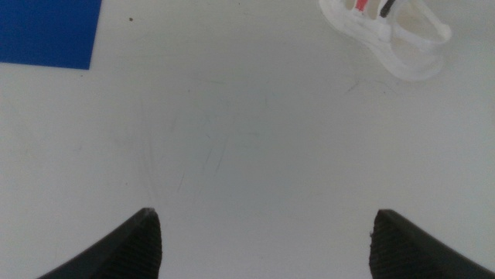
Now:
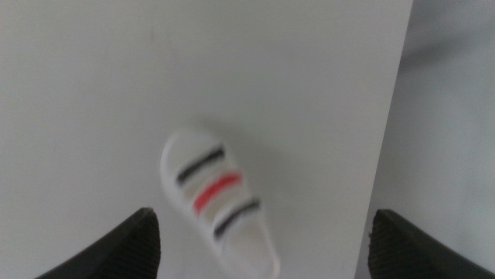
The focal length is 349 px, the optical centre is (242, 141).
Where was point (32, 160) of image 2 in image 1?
[226, 19]
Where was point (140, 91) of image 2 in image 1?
out of view
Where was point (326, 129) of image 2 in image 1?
out of view
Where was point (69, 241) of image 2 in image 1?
[263, 71]
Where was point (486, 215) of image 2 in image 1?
out of view
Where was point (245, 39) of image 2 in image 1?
out of view
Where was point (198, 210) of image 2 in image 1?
[362, 10]
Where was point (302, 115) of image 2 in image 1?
out of view
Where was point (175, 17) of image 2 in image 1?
out of view
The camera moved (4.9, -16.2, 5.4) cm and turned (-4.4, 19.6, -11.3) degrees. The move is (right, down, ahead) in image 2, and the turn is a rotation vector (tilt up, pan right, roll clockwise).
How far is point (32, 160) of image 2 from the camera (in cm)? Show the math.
Match in image 1: (226, 19)
Lens distortion: small
With the camera's turn undone = (226, 19) rotated by (4.4, -19.6, 11.3) degrees = (128, -35)
Parallax in y = -35 - 160 = -195 px
Pixels from centre = -35 - 141 = -176 px
Depth = (focal length * move down - pixels from centre * move ahead) / parallax = (349 * (-16.2) - (-176) * 5.4) / (-195) = (-5653.8 - (-950.4)) / (-195) = -4703.4 / (-195) = 24.1 cm
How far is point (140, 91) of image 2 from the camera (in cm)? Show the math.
Match in image 1: out of view, so can't triangulate
Depth by eye ~ 26.9 cm
